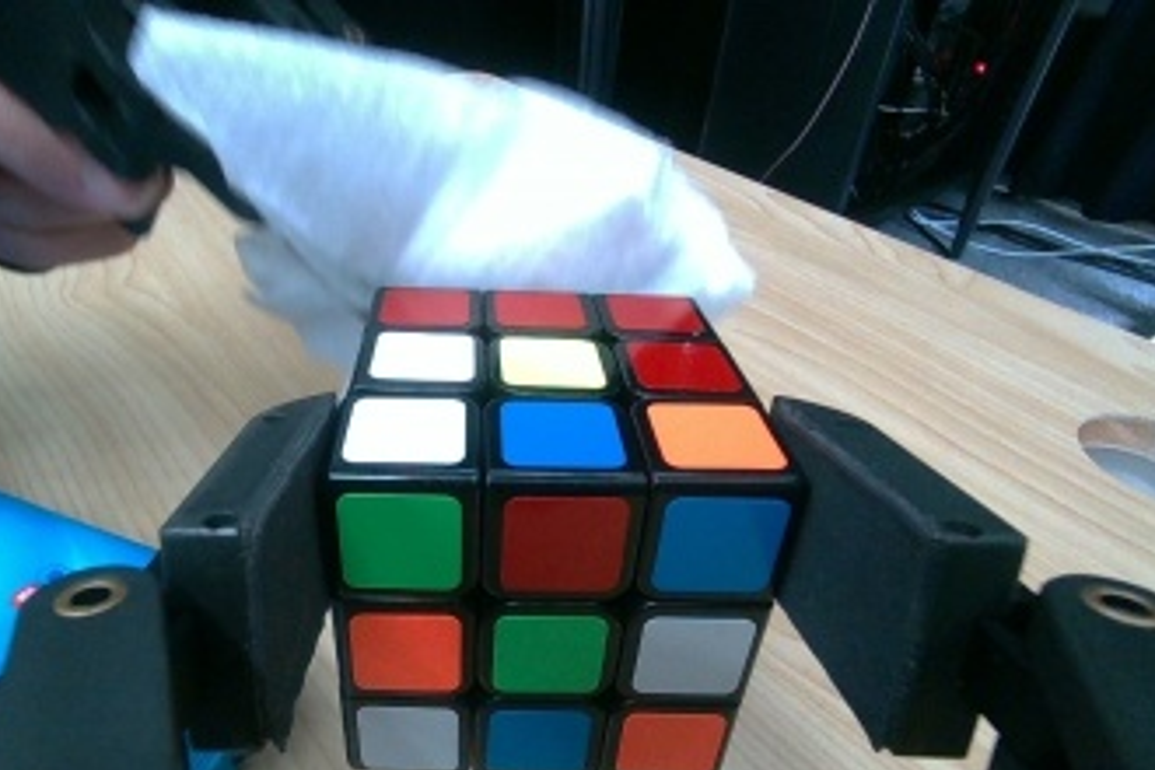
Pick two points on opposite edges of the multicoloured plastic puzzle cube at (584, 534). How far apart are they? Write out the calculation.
Real size ~ 4.8 cm
Endpoints: (335, 527), (790, 541)
Size in the image = sqrt((790 - 335)**2 + (541 - 527)**2) = 455 px
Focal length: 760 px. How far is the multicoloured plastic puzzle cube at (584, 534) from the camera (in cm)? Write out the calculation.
Distance = focal length * real size / size in the image = 760 * 4.8 / 455 = 8.0 cm
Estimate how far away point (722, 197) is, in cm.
45.5
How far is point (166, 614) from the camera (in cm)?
6.1
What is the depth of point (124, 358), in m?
0.33
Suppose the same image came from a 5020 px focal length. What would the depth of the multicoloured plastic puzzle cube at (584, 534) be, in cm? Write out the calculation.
Distance = focal length * real size / size in the image = 5020 * 4.8 / 455 = 53.0 cm
